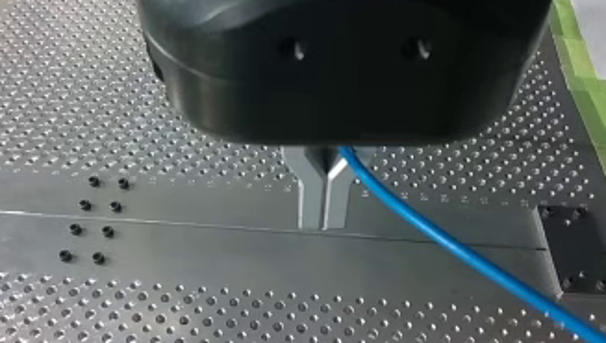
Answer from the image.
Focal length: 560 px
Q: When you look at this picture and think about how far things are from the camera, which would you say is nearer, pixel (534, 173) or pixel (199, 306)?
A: pixel (199, 306)
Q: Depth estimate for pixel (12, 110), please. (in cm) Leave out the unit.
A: 63.4
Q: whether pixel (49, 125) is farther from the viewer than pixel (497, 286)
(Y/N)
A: Y
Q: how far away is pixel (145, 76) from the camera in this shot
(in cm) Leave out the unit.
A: 68.4
